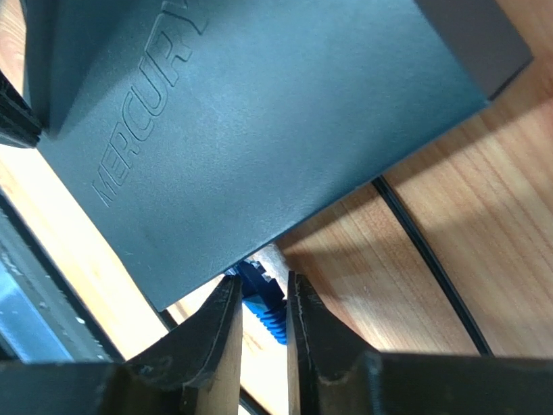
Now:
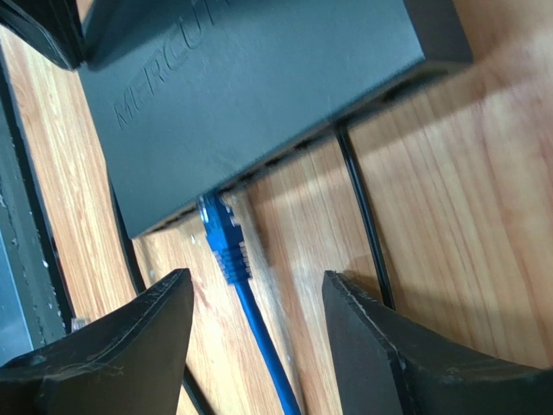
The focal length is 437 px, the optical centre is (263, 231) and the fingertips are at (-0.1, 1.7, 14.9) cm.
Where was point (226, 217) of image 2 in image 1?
[257, 275]
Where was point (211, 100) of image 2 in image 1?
[202, 172]
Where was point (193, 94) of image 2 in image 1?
[177, 166]
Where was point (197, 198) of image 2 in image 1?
[224, 272]
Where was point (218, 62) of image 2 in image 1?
[195, 130]
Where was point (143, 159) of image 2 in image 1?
[143, 237]
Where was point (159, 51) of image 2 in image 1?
[119, 121]
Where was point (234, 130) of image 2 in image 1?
[242, 204]
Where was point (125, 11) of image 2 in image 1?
[62, 74]
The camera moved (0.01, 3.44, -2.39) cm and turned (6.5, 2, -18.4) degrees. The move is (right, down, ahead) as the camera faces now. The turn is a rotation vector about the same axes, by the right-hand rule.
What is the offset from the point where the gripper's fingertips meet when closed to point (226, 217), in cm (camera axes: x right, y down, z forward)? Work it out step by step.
Same point in image 1: (257, 275)
Lens distortion: small
Without the rotation = (257, 275) rotated by (-6.5, -2, 18.4) degrees = (220, 318)
Disparity in y = 318 - 217 = 101 px
Pixels from centre = 318 - 231 = 87 px
Depth = (focal length * move down - pixels from centre * move ahead) / disparity = (437 * 3.44 - 87 * (-2.39)) / 101 = (1503.28 - (-207.93)) / 101 = 1711.21 / 101 = 16.9 cm
Right of the camera = (x - centre x) * depth / focal length = (226 - 263) * 16.9 / 437 = -1.4 cm
Down from the camera = (y - centre y) * depth / focal length = (217 - 231) * 16.9 / 437 = -0.5 cm
Offset = (right, down, depth) - fingertips = (-1.4, -0.5, 16.9) - (-0.1, 1.7, 14.9) = (-1.3, -2.2, 2.0) cm
If I closed now, would that point be between the fingertips? no
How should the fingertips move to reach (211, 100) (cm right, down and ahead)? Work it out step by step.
Same point in image 1: (202, 172)
Lens distortion: small
Without the rotation = (202, 172) rotated by (-6.5, -2, 18.4) degrees = (201, 202)
Disparity in y = 202 - 100 = 102 px
Pixels from centre = 202 - 231 = -29 px
Depth = (focal length * move down - pixels from centre * move ahead) / disparity = (437 * 3.44 - (-29) * (-2.39)) / 102 = (1503.28 - 69.31) / 102 = 1433.97 / 102 = 14.1 cm
Right of the camera = (x - centre x) * depth / focal length = (211 - 263) * 14.1 / 437 = -1.7 cm
Down from the camera = (y - centre y) * depth / focal length = (100 - 231) * 14.1 / 437 = -4.2 cm
Offset = (right, down, depth) - fingertips = (-1.7, -4.2, 14.1) - (-0.1, 1.7, 14.9) = (-1.6, -5.9, -0.8) cm
If I closed now, would that point be between the fingertips? no
